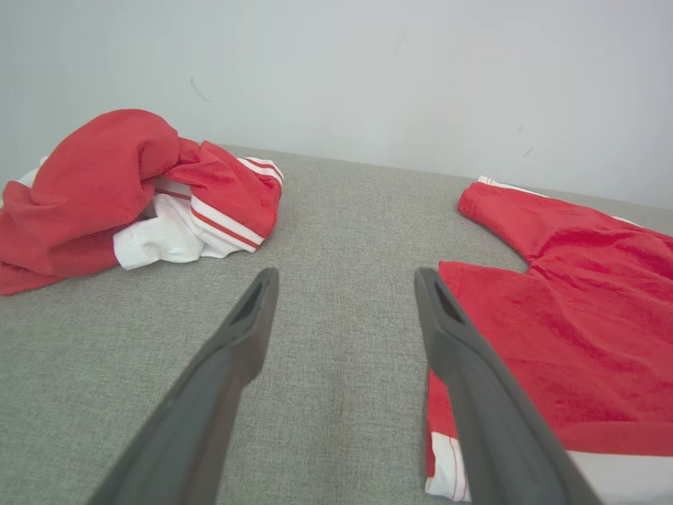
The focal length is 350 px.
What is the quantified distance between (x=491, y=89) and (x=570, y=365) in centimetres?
44.9

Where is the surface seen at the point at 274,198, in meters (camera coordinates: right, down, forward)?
(-0.050, -0.043, 0.272)

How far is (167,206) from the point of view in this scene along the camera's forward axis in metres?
0.24

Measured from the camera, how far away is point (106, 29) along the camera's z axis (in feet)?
1.57

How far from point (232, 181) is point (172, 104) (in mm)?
393

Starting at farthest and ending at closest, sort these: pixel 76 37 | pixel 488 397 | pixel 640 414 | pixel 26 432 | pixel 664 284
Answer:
1. pixel 76 37
2. pixel 664 284
3. pixel 640 414
4. pixel 26 432
5. pixel 488 397

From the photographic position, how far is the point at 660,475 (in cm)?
16.5

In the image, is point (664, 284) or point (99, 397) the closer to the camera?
point (99, 397)

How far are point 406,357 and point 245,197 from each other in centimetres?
15.5

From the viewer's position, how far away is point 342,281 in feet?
0.81

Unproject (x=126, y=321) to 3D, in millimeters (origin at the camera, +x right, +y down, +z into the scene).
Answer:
(-127, 42, 208)

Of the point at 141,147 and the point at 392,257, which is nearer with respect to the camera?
the point at 141,147

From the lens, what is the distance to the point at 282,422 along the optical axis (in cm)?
17.7

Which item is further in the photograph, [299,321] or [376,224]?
[376,224]

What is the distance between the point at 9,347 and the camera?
0.628 ft

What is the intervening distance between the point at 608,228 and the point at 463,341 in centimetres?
34.0

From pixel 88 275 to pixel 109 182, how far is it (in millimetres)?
67

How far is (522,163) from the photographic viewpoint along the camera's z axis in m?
0.58

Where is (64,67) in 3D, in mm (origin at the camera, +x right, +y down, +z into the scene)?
(-419, -285, 510)

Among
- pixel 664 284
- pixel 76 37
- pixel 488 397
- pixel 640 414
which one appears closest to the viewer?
pixel 488 397

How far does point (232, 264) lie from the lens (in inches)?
9.79

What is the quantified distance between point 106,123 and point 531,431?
284 millimetres

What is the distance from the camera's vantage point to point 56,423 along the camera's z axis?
0.17 metres
